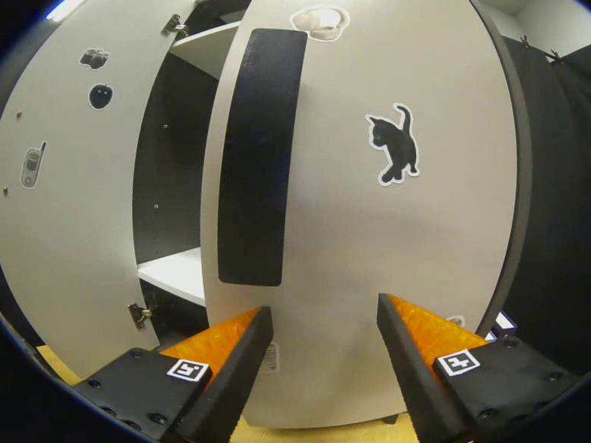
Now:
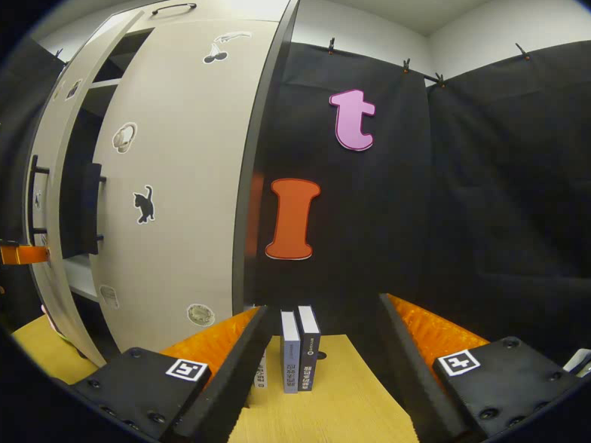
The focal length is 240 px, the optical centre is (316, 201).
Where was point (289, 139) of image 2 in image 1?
hidden
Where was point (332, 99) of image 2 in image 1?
hidden
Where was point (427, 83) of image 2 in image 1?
[548, 60]
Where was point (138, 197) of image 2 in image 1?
[382, 132]
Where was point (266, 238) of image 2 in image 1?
hidden
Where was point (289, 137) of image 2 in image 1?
hidden
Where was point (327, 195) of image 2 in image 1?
hidden
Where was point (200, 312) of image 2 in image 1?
hidden
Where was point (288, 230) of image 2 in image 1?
hidden
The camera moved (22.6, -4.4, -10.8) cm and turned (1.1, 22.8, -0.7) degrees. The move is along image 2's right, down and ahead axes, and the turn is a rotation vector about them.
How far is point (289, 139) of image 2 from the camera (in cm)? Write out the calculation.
In image 1: hidden, so can't triangulate
Depth by eye ≈ 79.1 cm
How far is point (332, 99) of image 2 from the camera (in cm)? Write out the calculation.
In image 1: hidden, so can't triangulate
Depth by eye ≈ 82.7 cm
